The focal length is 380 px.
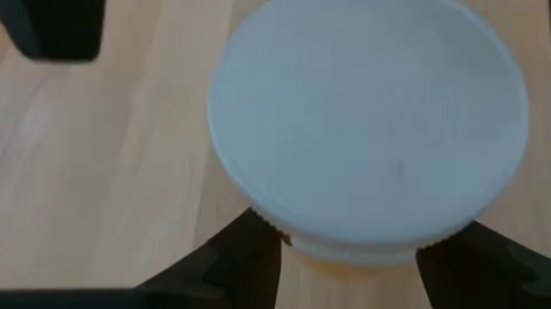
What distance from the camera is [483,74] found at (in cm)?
4.9

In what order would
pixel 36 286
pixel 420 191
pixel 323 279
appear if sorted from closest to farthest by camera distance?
pixel 420 191 → pixel 323 279 → pixel 36 286

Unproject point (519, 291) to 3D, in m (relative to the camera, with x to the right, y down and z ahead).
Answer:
(0.038, 0.021, 0.055)

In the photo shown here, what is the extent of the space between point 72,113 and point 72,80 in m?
0.024

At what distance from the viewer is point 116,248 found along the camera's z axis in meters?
0.173

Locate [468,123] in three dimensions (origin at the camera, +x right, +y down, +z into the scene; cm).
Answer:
(2.5, -0.4, 4.7)

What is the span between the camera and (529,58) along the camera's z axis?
16.7 centimetres

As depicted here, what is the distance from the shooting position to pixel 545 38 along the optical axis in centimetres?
17.0

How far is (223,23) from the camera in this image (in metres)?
0.219

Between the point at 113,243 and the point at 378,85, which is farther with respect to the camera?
the point at 113,243

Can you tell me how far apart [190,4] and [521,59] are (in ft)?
0.612

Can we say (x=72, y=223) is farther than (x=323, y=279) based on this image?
Yes

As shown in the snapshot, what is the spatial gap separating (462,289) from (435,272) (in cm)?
1.2

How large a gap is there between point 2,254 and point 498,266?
0.204 metres

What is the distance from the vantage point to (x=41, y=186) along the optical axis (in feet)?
0.643

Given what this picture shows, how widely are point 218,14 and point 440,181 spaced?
0.672ft

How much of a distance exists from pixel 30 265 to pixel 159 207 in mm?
61

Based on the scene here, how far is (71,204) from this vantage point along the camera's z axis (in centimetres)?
18.8

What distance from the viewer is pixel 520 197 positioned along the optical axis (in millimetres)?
142

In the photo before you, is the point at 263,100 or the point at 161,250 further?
the point at 161,250

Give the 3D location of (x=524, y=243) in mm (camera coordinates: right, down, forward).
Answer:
(96, 35, 135)

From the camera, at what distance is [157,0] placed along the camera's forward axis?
0.239 metres

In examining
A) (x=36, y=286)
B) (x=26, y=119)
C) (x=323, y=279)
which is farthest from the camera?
(x=26, y=119)
